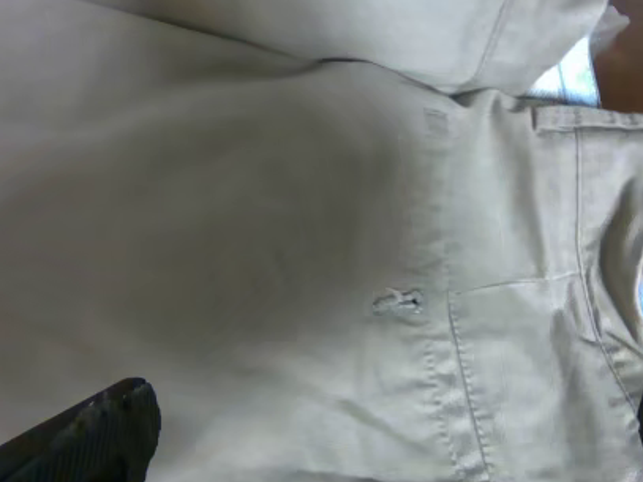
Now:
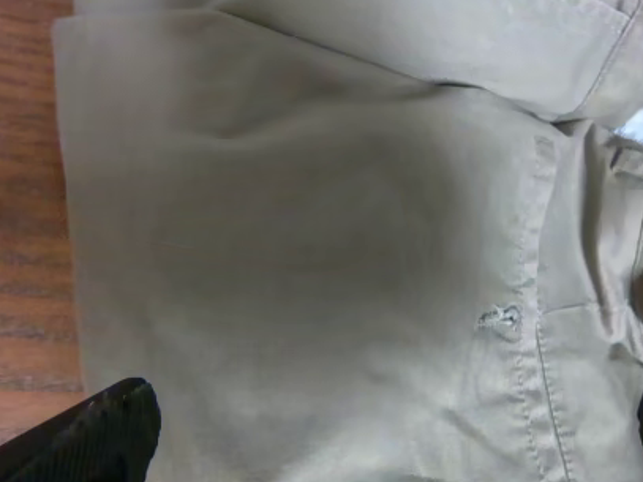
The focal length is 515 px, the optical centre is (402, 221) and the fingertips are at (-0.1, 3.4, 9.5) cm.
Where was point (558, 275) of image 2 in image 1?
[476, 253]
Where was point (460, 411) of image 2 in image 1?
[358, 401]
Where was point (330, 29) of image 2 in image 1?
[191, 7]
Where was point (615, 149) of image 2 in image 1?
[529, 111]
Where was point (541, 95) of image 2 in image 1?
[432, 66]
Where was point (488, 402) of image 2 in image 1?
[393, 389]
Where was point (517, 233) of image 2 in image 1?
[414, 212]
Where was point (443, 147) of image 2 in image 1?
[326, 126]
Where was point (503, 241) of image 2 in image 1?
[399, 221]
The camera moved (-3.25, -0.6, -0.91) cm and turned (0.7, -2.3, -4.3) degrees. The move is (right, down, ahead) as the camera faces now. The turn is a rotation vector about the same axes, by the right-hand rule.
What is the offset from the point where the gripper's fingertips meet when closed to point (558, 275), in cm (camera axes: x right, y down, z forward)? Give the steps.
In image 1: (476, 253)
Lens distortion: small
Without the rotation = (476, 253) rotated by (-0.7, 2.3, 4.3) degrees = (494, 266)
Disparity in x = 494 - 558 = -64 px
Pixels from centre = 494 - 402 = 92 px
Depth = (focal length * move right - pixels from centre * move ahead) / disparity = (515 * (-3.25) - 92 * (-0.91)) / (-64) = (-1673.75 - (-83.72)) / (-64) = -1590.03 / (-64) = 24.8 cm
Right of the camera = (x - centre x) * depth / focal length = (558 - 402) * 24.8 / 515 = 7.5 cm
Down from the camera = (y - centre y) * depth / focal length = (275 - 221) * 24.8 / 515 = 2.6 cm
From the fingertips = (right, down, depth) - fingertips = (7.5, 2.6, 24.8) - (-0.1, 3.4, 9.5) = (7.6, -0.8, 15.3) cm
Between the fingers? no
